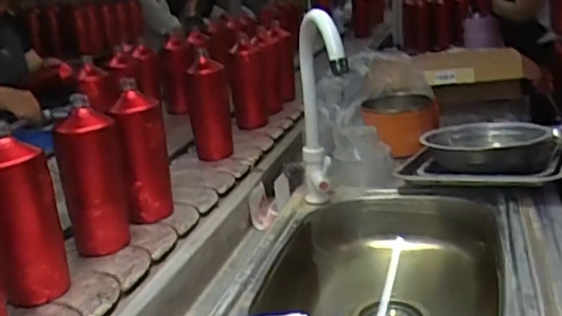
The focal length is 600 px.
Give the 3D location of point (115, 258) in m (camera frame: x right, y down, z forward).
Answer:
(-0.227, 0.137, 0.817)

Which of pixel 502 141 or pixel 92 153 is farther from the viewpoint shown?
pixel 502 141

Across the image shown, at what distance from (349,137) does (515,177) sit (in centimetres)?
28.0

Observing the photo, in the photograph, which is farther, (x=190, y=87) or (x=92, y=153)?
(x=190, y=87)

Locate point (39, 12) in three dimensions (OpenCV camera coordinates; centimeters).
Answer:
(-91.8, -55.5, 227.1)

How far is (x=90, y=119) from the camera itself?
0.79 meters

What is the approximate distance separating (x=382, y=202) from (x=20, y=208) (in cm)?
55.7

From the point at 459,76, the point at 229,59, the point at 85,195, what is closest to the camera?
the point at 85,195

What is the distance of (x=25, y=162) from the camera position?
67.5 centimetres

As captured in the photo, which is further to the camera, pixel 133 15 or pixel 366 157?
pixel 133 15

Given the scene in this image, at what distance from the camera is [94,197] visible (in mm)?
789

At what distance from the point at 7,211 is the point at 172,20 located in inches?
83.22

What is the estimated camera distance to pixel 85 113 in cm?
78.5

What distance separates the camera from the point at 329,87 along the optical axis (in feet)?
3.65

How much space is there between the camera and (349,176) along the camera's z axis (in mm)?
1089

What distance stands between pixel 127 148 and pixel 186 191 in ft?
0.61

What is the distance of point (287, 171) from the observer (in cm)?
103.5

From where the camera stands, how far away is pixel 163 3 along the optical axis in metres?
2.64

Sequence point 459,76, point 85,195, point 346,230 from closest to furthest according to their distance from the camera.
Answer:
point 85,195 → point 346,230 → point 459,76

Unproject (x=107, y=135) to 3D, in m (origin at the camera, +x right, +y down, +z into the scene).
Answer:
(-0.233, -0.031, 0.803)

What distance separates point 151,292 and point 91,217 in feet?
0.58

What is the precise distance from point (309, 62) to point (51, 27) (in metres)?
1.75

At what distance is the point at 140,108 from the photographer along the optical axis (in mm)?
863
